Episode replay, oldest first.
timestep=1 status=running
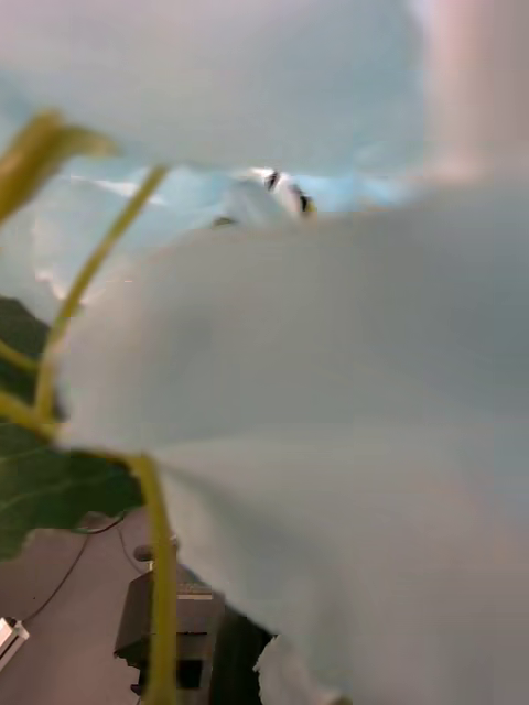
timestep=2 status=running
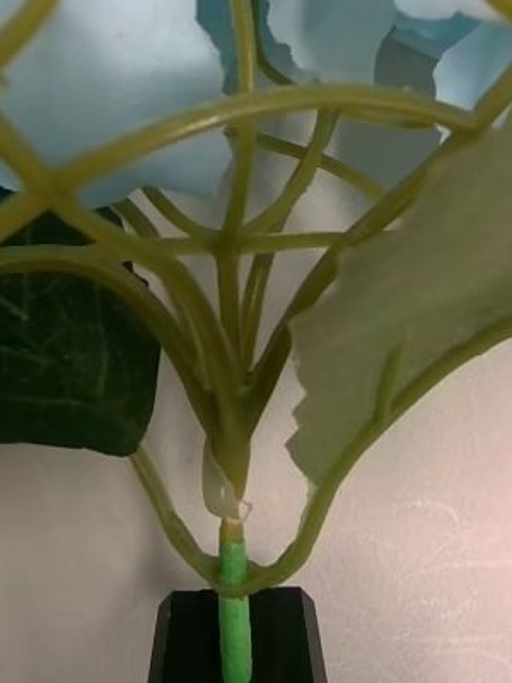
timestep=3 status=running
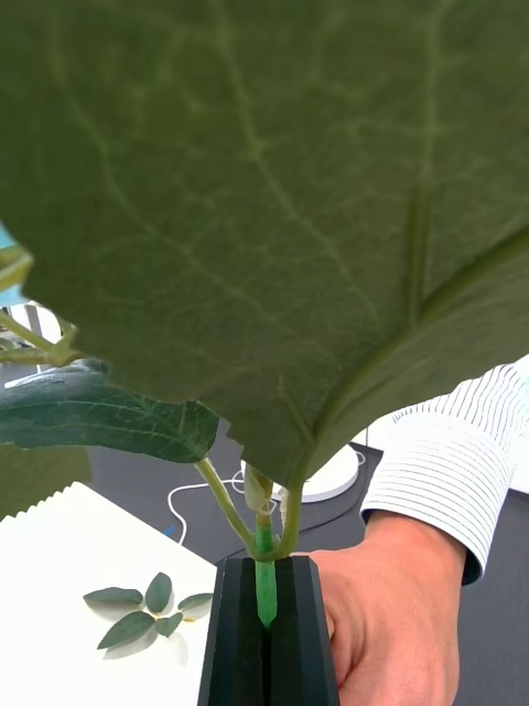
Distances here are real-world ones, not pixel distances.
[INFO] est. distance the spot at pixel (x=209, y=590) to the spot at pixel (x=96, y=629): 0.4 ft
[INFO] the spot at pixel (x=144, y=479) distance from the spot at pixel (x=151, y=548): 4.9 ft
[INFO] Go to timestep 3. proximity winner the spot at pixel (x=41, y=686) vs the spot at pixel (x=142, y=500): the spot at pixel (x=41, y=686)
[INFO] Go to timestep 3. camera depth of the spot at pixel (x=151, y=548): 1.8 ft
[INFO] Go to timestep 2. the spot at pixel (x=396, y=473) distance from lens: 0.4 ft
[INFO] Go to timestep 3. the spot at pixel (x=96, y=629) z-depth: 1.5 ft
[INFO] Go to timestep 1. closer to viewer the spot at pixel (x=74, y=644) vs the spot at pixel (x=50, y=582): the spot at pixel (x=74, y=644)
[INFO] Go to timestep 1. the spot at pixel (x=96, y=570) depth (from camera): 6.6 ft
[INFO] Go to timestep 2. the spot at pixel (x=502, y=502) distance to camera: 0.4 ft
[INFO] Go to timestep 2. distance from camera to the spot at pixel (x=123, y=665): 0.4 ft
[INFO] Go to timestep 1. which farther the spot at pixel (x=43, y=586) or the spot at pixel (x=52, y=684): the spot at pixel (x=43, y=586)
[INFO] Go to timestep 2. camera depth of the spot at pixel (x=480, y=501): 0.4 ft
